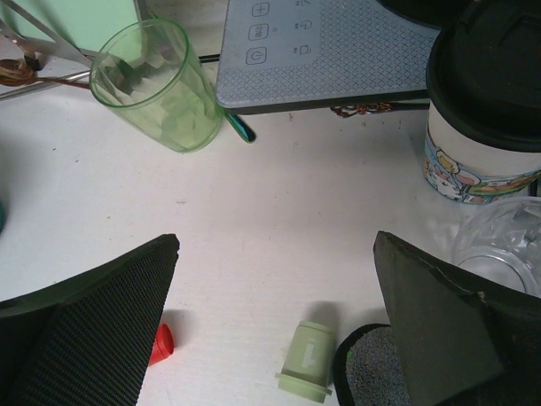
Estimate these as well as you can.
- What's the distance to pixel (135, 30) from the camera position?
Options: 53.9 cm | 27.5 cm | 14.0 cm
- 27.5 cm
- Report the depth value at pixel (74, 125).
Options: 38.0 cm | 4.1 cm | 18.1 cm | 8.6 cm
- 38.0 cm
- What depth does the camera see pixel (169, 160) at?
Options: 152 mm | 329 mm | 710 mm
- 329 mm
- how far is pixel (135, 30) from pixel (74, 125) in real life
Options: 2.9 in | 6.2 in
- 6.2 in
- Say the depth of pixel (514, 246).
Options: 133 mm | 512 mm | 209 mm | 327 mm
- 209 mm
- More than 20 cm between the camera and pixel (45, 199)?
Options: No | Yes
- Yes
